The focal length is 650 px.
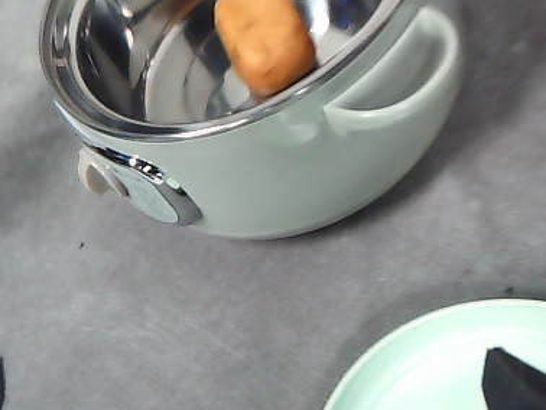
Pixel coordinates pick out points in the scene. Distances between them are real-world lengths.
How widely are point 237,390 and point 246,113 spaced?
173mm

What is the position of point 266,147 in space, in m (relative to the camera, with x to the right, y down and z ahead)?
(-0.003, -0.028, 0.323)

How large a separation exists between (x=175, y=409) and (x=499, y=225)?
221 millimetres

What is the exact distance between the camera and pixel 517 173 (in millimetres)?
394

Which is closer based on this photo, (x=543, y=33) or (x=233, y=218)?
(x=233, y=218)

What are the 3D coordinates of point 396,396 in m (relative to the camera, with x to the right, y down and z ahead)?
(0.065, 0.101, 0.345)

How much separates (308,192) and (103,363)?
0.618ft

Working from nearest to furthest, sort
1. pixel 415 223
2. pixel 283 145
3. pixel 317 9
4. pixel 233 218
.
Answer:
pixel 283 145 → pixel 233 218 → pixel 415 223 → pixel 317 9

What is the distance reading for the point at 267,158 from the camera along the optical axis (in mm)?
329

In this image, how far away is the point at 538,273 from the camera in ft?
1.188

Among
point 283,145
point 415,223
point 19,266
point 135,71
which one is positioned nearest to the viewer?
point 283,145

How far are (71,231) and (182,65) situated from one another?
15.3 centimetres

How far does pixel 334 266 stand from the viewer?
15.97 inches

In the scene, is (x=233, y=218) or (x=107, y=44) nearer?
(x=233, y=218)

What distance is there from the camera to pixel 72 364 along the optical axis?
1.431 ft

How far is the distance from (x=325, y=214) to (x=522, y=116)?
14.1 centimetres

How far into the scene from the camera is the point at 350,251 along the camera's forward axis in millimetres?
406

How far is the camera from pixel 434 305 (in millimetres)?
373

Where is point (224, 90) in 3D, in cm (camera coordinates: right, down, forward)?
(-3.5, -8.3, 47.1)

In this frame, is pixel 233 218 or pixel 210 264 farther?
pixel 210 264

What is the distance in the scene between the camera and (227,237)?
1.332 ft

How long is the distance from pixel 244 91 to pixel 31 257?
0.208m

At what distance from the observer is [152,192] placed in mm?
362
